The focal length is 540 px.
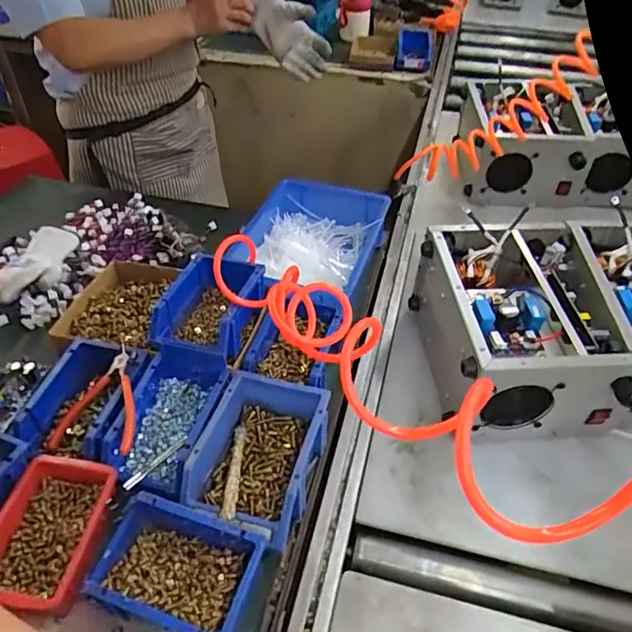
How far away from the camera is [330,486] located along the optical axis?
66.7 cm

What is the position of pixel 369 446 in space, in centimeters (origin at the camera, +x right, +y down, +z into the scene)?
(6.9, 16.8, 69.9)

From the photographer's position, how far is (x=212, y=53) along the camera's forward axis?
5.201 feet

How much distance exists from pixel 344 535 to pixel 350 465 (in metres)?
0.086

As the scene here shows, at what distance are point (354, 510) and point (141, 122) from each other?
887 mm

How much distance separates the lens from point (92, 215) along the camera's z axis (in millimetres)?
1018

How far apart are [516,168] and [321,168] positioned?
0.840 metres

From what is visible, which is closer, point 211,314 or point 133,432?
point 133,432

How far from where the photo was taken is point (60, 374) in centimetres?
68.9

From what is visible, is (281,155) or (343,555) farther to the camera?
(281,155)

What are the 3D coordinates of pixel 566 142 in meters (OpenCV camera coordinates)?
(0.467, -0.324, 1.012)

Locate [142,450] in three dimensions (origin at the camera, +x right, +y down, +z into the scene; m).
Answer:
(-0.204, 0.157, 0.636)

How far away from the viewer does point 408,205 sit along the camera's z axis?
1.122 m

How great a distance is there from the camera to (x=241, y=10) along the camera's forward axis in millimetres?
916

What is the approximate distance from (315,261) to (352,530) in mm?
445

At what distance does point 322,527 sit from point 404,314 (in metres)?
0.378

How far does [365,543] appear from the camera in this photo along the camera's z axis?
62.8 cm

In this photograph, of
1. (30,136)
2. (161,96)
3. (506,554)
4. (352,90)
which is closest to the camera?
(506,554)

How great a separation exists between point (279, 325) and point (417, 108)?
4.127ft

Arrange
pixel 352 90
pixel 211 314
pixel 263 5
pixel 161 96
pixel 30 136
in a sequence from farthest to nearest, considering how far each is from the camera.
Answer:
pixel 30 136, pixel 352 90, pixel 161 96, pixel 263 5, pixel 211 314

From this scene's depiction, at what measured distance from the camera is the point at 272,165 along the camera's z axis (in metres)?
1.783

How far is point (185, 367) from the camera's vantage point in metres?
0.694

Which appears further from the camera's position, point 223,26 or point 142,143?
point 142,143
